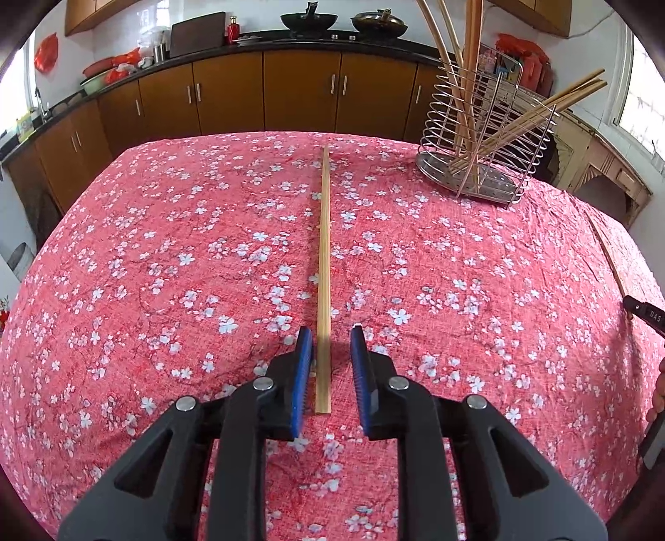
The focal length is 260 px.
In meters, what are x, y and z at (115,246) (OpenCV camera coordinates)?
(-0.174, -0.020, 0.151)

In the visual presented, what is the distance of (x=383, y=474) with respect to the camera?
0.084 m

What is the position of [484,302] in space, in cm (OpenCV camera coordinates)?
(10.1, 2.1, 14.8)

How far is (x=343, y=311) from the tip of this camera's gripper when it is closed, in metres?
0.016

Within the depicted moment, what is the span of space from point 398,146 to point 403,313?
23.7 cm

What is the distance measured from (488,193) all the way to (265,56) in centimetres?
118.9

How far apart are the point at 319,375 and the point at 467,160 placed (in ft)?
0.784

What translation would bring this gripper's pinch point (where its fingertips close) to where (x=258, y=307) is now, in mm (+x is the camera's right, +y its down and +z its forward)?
(-39, -15, 4)

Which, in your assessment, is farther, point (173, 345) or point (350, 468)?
point (173, 345)

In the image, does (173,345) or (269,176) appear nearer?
(173,345)

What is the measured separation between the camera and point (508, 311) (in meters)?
0.144

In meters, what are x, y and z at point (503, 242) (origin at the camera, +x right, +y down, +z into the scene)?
(0.153, -0.025, 0.192)

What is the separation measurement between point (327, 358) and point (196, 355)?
2.63 inches

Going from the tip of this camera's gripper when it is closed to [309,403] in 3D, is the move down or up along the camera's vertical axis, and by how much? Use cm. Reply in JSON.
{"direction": "down", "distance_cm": 2.5}

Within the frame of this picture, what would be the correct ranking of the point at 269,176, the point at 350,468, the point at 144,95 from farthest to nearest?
the point at 144,95
the point at 269,176
the point at 350,468

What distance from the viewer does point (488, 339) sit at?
0.130m

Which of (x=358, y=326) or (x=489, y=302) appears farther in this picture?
(x=489, y=302)

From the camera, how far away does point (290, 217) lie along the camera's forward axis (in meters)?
0.184

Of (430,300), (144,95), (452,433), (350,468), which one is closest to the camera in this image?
(452,433)

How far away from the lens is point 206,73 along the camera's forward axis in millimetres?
856

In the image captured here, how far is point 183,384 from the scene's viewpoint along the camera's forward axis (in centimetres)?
10.2

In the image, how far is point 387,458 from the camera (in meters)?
0.090

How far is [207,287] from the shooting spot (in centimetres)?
13.9

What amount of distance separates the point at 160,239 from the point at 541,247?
0.343m

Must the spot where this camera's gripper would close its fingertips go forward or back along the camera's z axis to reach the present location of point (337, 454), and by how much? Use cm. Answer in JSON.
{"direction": "back", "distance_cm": 4.0}

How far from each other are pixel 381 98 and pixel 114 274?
129.6cm

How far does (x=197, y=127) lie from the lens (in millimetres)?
1086
